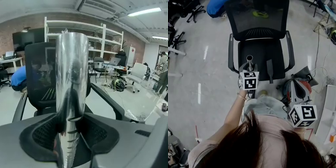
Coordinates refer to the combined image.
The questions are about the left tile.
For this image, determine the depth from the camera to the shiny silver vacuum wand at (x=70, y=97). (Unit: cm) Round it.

Roughly 7 cm.

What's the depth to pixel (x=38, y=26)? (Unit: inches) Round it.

Pixel (x=38, y=26) sits about 66 in away.

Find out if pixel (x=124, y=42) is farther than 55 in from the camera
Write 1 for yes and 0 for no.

1

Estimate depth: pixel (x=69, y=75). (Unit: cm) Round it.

7 cm or so.

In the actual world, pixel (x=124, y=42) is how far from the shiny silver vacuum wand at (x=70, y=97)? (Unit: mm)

I get 4403 mm.

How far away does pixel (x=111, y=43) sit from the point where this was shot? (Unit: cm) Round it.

I'd estimate 291 cm.

